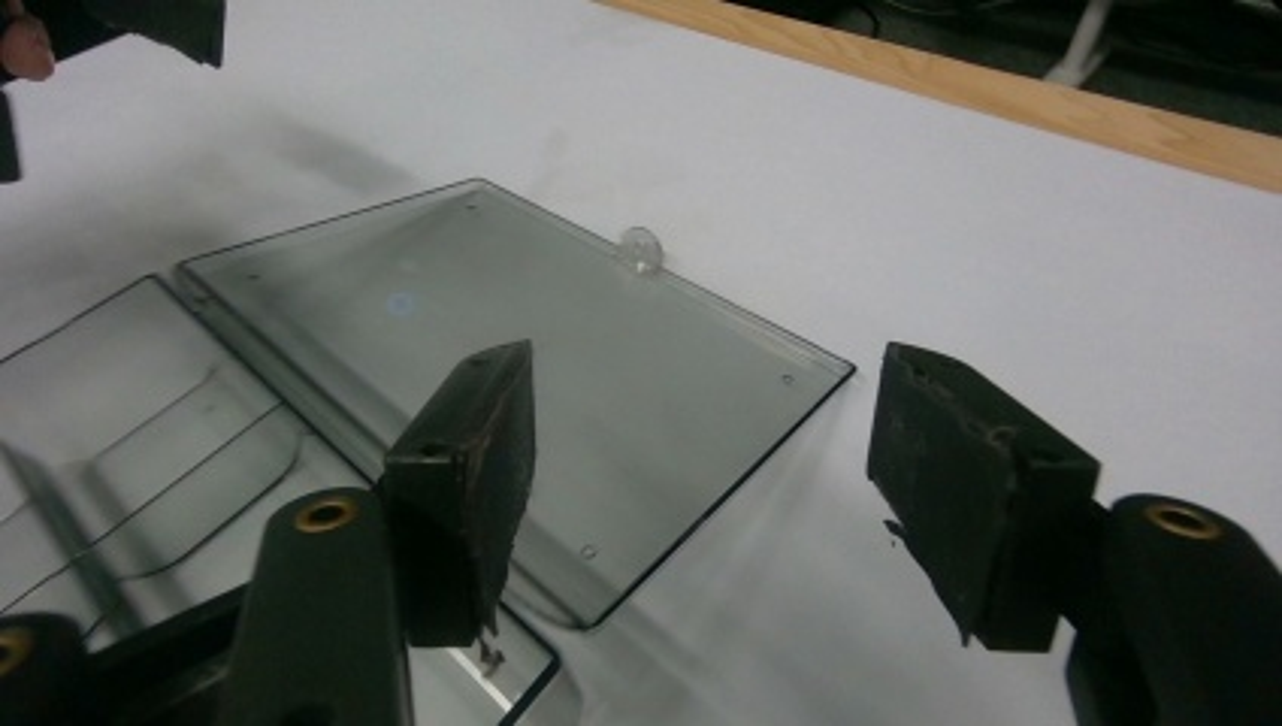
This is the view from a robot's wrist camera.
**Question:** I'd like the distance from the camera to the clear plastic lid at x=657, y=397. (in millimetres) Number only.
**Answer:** 212

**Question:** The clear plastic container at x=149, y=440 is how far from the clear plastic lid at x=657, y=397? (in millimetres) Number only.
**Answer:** 169

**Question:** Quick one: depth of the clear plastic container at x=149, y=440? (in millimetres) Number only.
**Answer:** 217

